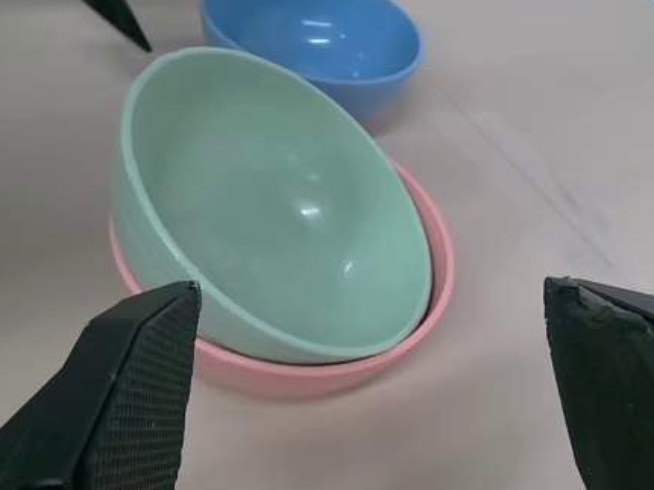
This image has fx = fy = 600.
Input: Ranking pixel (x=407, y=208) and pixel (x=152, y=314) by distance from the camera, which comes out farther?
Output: Pixel (x=407, y=208), by depth.
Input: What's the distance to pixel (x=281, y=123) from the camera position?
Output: About 28.3cm.
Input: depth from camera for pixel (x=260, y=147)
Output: It's 28.2cm away.
